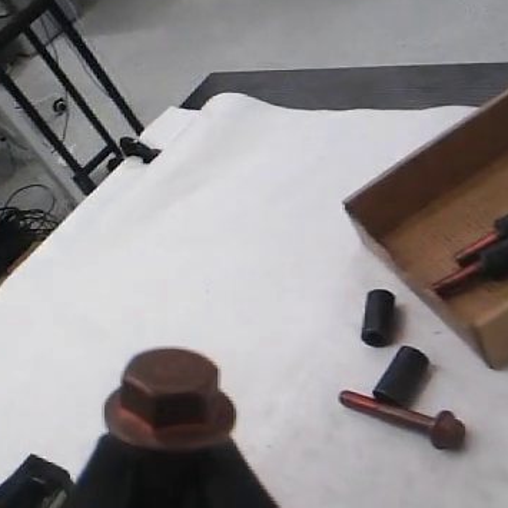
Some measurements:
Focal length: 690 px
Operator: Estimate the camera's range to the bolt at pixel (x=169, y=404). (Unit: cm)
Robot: 10.2 centimeters
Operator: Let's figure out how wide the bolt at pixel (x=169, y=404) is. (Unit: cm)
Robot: 1.9 centimeters
